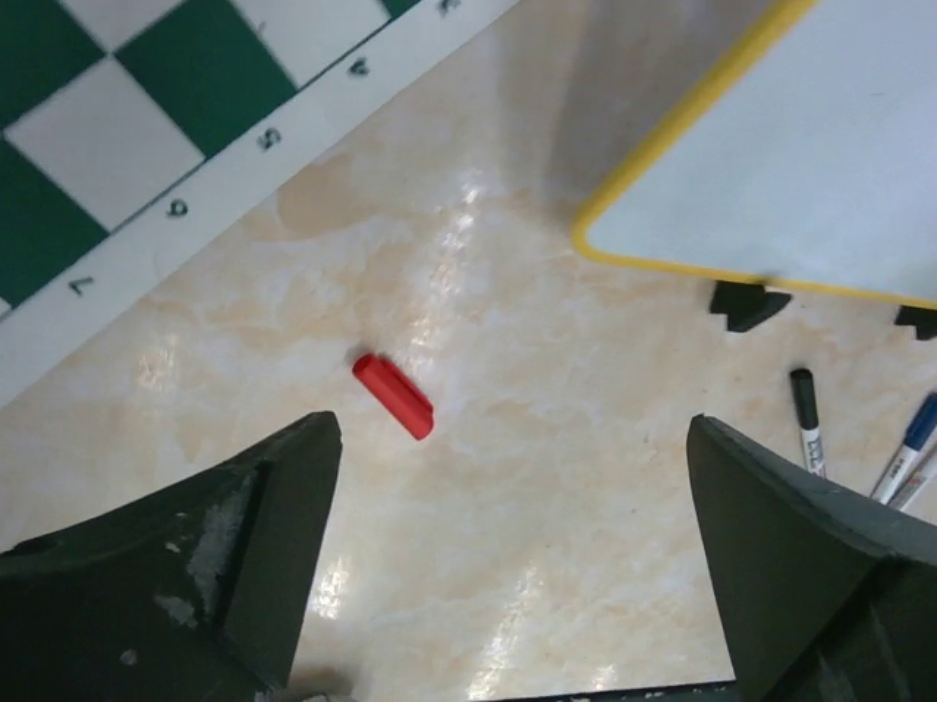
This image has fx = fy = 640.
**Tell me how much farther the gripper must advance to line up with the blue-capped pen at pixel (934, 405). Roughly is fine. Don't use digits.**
seventeen centimetres

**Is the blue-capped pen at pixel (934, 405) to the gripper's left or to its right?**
right

